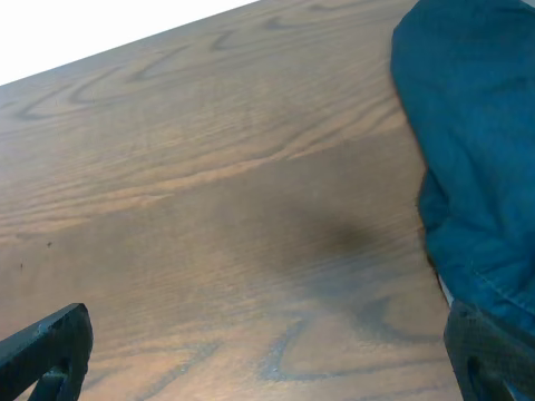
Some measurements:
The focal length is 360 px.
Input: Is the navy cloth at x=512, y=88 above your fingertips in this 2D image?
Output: Yes.
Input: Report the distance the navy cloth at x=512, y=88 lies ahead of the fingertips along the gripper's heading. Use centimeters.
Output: About 29.4cm.
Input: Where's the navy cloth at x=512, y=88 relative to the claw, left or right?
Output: Right!
